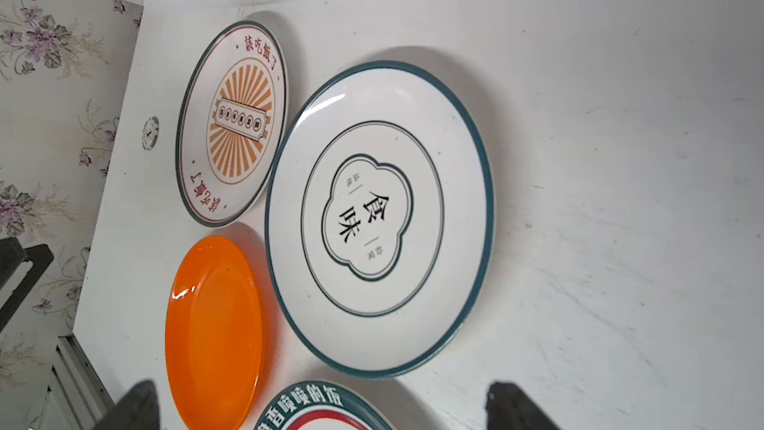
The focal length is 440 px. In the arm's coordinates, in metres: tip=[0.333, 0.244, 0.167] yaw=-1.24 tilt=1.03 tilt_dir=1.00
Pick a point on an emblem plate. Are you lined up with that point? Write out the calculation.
Emblem plate: pixel (377, 215)
Where the gripper would land if it went straight down: (563, 338)
Offset right in the picture ≈ -0.099 m
Offset up in the picture ≈ 0.063 m
Picture right, in the arm's axes = (cos(yaw), sin(yaw)) = (cos(-1.24), sin(-1.24)) = (0.325, -0.946)
Picture up, in the arm's axes = (-sin(yaw), cos(yaw)) = (0.946, 0.325)
Move = offset right × picture right + offset up × picture up = -0.099 × (0.325, -0.946) + 0.063 × (0.946, 0.325) = (0.027, 0.114) m
Goal = tip + move = (0.333, 0.244) + (0.027, 0.114) = (0.360, 0.358) m
Length of the move = √(0.027² + 0.114²) = 0.117 m
Lined up (within 0.02 m)? 0.117 ≥ 0.02, so no
